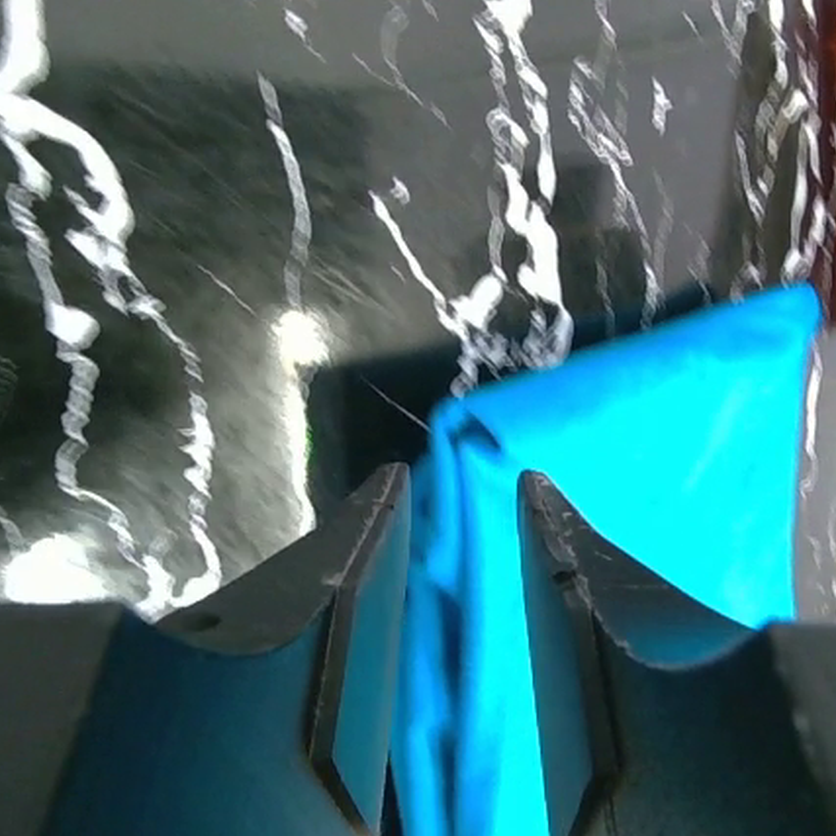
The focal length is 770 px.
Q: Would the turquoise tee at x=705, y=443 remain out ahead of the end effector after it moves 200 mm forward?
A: no
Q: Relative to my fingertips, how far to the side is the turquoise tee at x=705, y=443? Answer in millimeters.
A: 84 mm right
